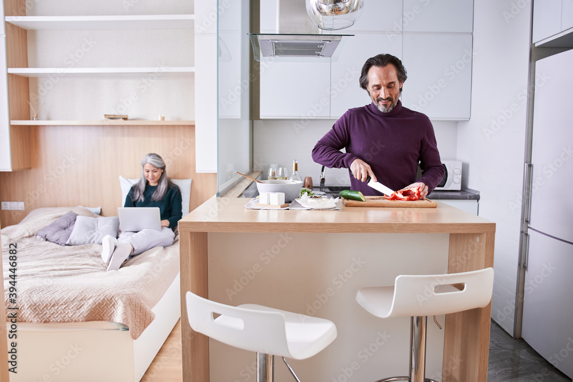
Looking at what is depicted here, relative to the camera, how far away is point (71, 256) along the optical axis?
274 cm

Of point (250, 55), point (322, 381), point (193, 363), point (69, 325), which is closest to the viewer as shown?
point (193, 363)

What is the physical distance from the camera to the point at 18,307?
200cm

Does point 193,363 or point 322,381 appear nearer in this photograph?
point 193,363

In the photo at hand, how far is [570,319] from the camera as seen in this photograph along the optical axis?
6.95 feet

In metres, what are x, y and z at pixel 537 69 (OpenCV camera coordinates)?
(1.44, -0.70, 2.37)

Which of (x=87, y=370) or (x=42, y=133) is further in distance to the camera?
(x=42, y=133)

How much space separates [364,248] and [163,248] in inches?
71.0

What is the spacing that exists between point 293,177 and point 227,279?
4.71ft

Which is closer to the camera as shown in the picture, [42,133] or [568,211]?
[568,211]

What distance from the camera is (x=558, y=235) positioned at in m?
2.21

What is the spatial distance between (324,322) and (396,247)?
54 centimetres

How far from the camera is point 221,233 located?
163cm

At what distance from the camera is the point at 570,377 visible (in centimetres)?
213

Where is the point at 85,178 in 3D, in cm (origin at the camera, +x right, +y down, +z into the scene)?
(-177, -11, 365)

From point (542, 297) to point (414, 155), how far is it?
114cm

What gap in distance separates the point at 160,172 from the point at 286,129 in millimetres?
1135

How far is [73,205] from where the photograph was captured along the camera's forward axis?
12.0ft

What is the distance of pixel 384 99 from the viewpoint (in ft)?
6.70

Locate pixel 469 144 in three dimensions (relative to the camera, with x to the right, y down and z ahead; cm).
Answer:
(147, -38, 333)

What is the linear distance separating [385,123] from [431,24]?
5.27 ft

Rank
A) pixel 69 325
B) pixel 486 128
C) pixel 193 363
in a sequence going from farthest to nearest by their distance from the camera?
1. pixel 486 128
2. pixel 69 325
3. pixel 193 363

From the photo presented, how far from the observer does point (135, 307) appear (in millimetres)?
2064
